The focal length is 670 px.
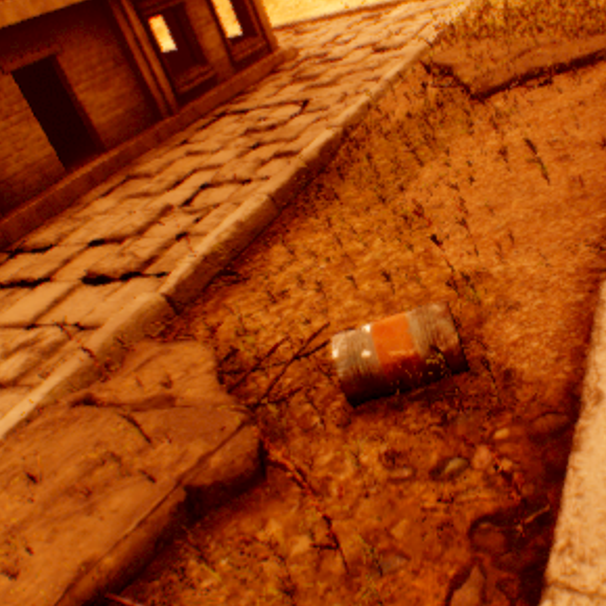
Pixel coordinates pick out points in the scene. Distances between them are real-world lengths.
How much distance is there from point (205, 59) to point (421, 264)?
12.2 meters

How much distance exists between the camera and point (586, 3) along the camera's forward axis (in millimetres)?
12872

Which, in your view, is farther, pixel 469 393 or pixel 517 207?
pixel 517 207

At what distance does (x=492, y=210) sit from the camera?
6993 millimetres

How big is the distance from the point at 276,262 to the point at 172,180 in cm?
451

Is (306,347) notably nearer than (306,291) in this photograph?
Yes

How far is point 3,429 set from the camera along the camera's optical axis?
22.6 ft

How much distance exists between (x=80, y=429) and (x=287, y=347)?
1.73 metres

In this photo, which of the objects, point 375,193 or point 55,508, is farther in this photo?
point 375,193

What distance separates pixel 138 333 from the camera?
7.92m

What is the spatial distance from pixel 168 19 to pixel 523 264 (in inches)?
679

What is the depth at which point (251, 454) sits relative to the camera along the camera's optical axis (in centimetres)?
457

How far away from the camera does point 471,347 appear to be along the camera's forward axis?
16.5 ft

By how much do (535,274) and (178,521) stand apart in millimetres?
3346

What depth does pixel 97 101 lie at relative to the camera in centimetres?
1438

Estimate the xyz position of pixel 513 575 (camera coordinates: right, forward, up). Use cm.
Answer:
(106, 328, -134)

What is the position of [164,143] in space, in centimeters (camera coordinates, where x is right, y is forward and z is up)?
(-284, 1519, 352)

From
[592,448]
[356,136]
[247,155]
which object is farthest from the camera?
[247,155]

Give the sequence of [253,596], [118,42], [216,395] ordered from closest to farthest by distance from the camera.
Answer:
[253,596] < [216,395] < [118,42]

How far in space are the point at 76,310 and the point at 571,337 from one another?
21.4 ft

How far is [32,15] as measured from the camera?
42.0 feet

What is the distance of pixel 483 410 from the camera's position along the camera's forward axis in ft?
14.2

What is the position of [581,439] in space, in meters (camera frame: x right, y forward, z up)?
(1.50, 3.42, -0.73)
